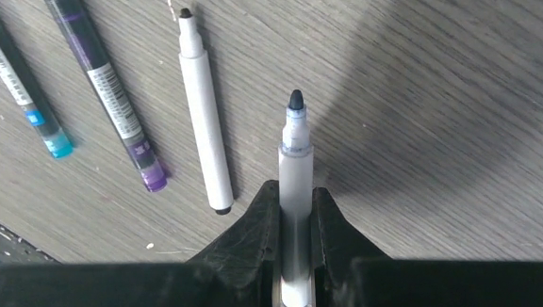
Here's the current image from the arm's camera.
Q: Compute the norm of the vector from the point at [81, 198] to the point at [33, 65]. Report lengths in centimeters. Round it.
A: around 8 cm
Q: Is the point at [34, 39] nearer than 30 cm to the camera or not?
A: yes
Q: How much farther into the scene does the point at [81, 198] lie than the point at [33, 65]? Report lengths in centimeters. Round it.
A: around 5 cm
Q: Out of the point at [23, 102] and the point at [465, 195], which is closer in?
A: the point at [465, 195]
Q: So which is further, the point at [2, 103] or the point at [39, 45]?
A: the point at [2, 103]
Q: So how far is the point at [465, 195] from the point at [39, 45]? Report lengths in centimeters. Round it.
A: around 17 cm
